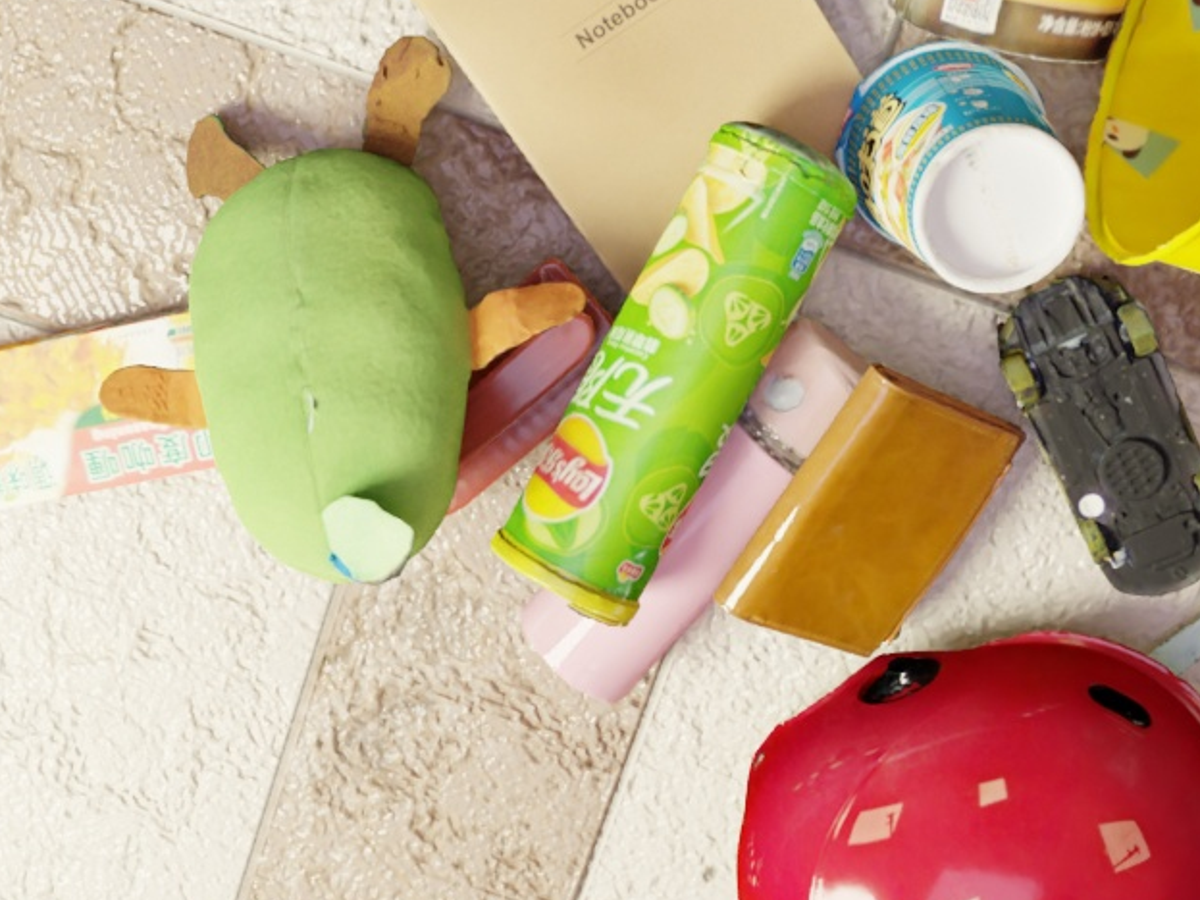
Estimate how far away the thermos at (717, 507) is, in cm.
82.8
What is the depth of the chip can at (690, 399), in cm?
76.8
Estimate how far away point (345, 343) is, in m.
0.73
